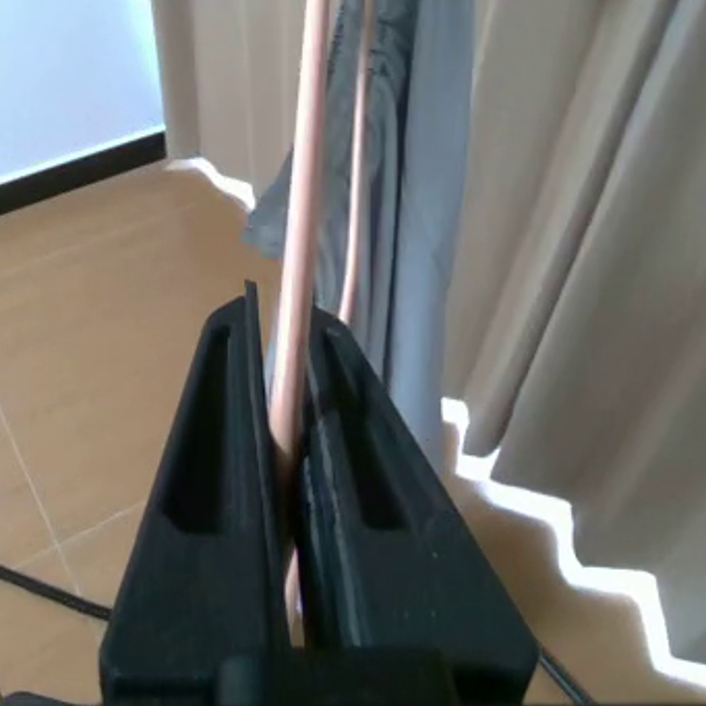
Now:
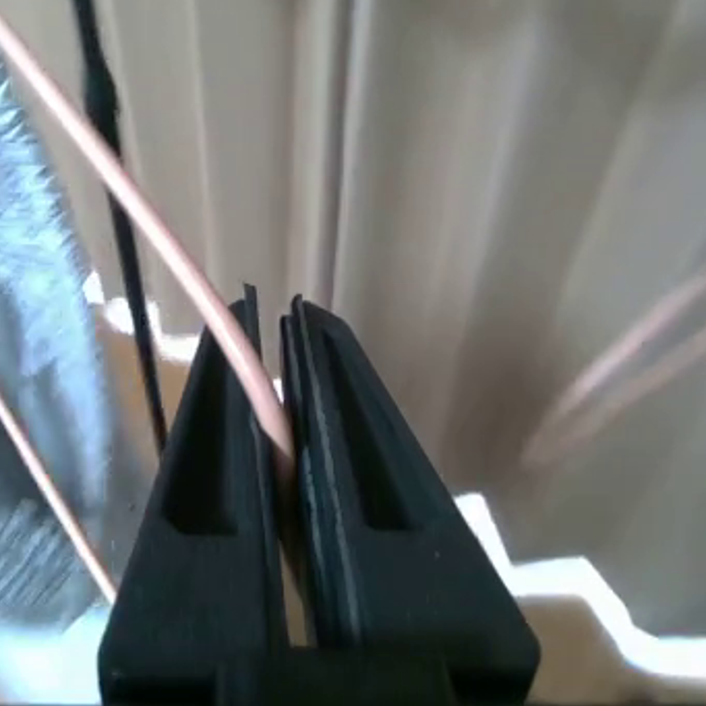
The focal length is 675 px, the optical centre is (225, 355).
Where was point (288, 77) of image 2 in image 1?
[580, 75]
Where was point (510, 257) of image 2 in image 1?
out of view
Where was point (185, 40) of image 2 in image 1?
[480, 25]
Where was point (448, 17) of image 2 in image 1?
out of view
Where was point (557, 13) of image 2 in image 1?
out of view
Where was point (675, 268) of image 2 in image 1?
out of view
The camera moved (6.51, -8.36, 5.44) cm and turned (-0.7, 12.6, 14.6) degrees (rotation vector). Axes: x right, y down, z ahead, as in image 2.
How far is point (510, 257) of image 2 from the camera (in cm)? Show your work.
In image 1: out of view, so can't triangulate
Depth ~ 72.1 cm
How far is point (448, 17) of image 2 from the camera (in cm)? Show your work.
In image 1: out of view, so can't triangulate
Depth ~ 59.8 cm
